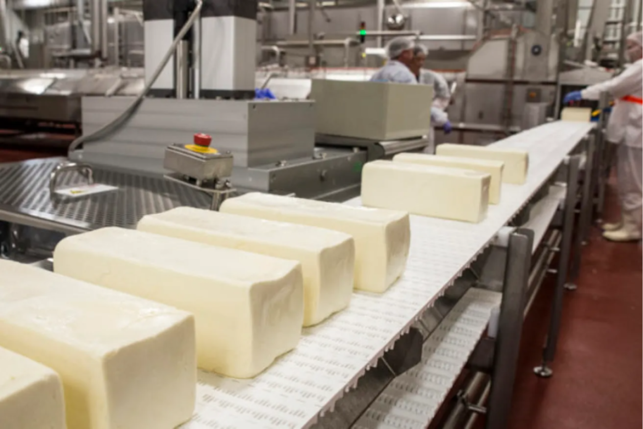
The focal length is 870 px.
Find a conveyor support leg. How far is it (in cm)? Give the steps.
Location: (562, 271)
Edge pixels: (545, 375), (576, 157)
Size in the image = sqrt((576 - 545)^2 + (375 - 157)^2) = 220 px
True size: about 85.0 cm
Distance from the camera = focal length * true size / size in the image = 870 * 85.0 / 220 = 336.1 cm
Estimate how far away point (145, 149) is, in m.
2.852
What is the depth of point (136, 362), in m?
1.617
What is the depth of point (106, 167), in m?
2.928
